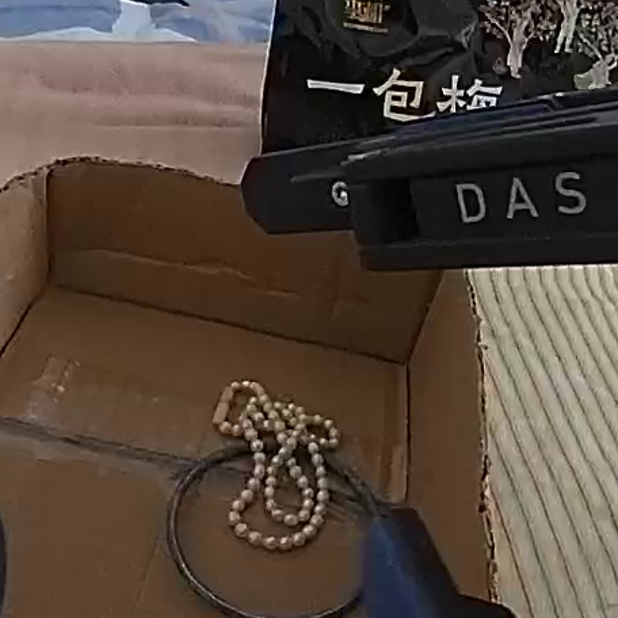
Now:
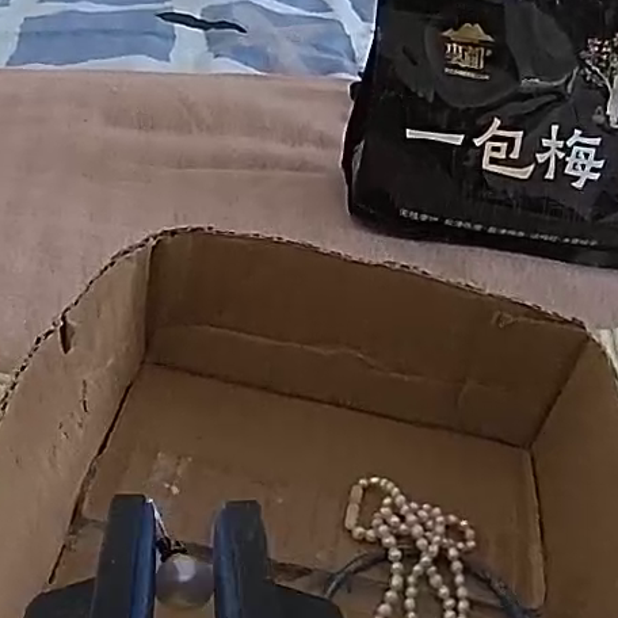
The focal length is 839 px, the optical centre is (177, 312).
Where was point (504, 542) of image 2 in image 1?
[369, 445]
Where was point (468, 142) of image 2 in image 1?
[368, 92]
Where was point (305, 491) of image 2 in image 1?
[181, 393]
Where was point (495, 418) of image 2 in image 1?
[369, 333]
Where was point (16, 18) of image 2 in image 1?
out of view
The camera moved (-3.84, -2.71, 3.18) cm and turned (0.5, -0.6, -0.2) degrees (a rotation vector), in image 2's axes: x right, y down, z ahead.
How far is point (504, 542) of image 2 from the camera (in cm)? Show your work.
Match in image 1: (369, 445)
Lens distortion: too large to triangulate
Estimated depth ≈ 25.9 cm
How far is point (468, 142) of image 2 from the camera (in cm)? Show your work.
Match in image 1: (368, 92)
Lens distortion: too large to triangulate
Estimated depth ≈ 38.6 cm
